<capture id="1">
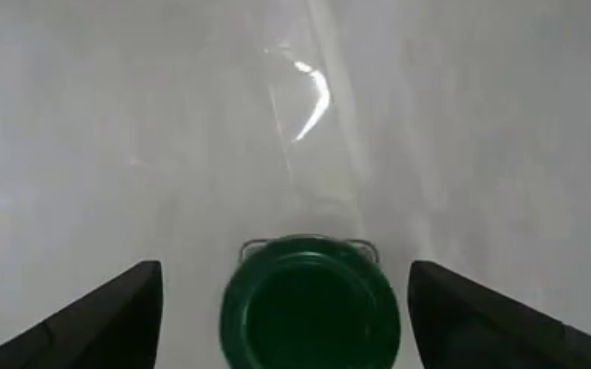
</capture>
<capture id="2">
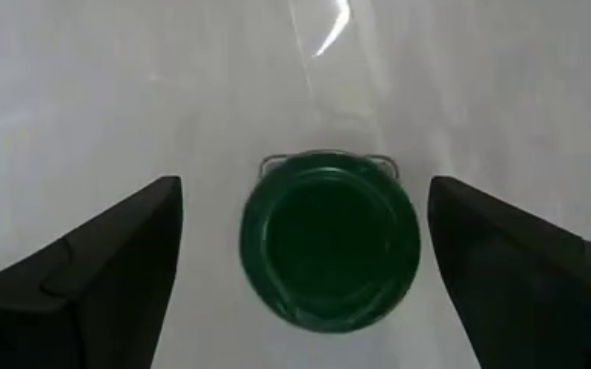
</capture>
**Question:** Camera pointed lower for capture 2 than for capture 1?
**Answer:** Yes.

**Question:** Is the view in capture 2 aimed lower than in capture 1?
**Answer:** Yes.

